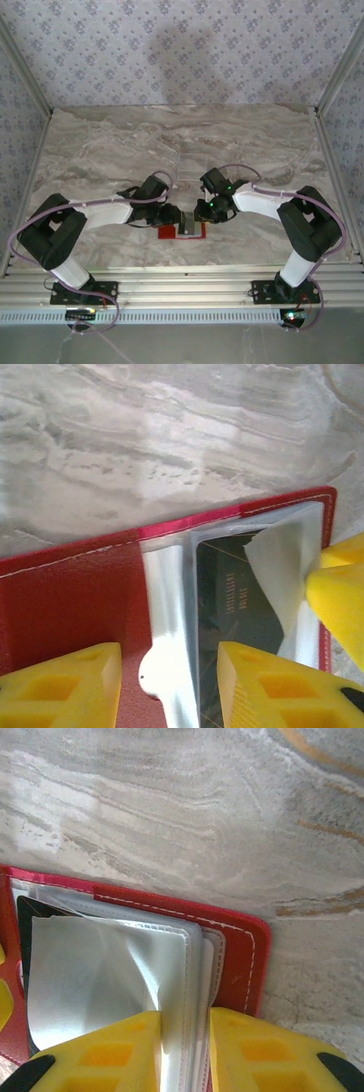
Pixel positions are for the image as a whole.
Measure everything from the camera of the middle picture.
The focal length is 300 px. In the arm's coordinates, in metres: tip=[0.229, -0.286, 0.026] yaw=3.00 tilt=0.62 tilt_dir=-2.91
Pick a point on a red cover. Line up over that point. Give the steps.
Red cover: pixel (33, 607)
Going straight down, the gripper lands at: (151, 642)
Gap right in the image ≈ -0.035 m
Gap up in the image ≈ 0.021 m
Image right, in the arm's axes = (cos(yaw), sin(yaw)) = (cos(3.00), sin(3.00)) = (-0.990, 0.141)
Image up, in the arm's axes = (-sin(yaw), cos(yaw)) = (-0.141, -0.990)
Move = gap right × image right + gap up × image up = -0.035 × (-0.990, 0.141) + 0.021 × (-0.141, -0.990) = (0.032, -0.026) m
Target = tip + move = (0.229, -0.286) + (0.032, -0.026) = (0.261, -0.312) m
Length of the move = √(0.032² + (-0.026)²) = 0.041 m
Lined up before moving (within 0.02 m)? 0.041 ≥ 0.02, so no
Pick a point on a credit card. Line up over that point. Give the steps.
Credit card: pixel (237, 607)
Going straight down, the gripper lands at: (151, 642)
Gap right in the image ≈ 0.031 m
Gap up in the image ≈ 0.008 m
Image right, in the arm's axes = (cos(yaw), sin(yaw)) = (cos(3.00), sin(3.00)) = (-0.990, 0.141)
Image up, in the arm's axes = (-sin(yaw), cos(yaw)) = (-0.141, -0.990)
Move = gap right × image right + gap up × image up = 0.031 × (-0.990, 0.141) + 0.008 × (-0.141, -0.990) = (-0.032, -0.004) m
Target = tip + move = (0.229, -0.286) + (-0.032, -0.004) = (0.197, -0.290) m
Length of the move = √((-0.032)² + (-0.004)²) = 0.032 m
Lined up before moving (within 0.02 m)? 0.032 ≥ 0.02, so no
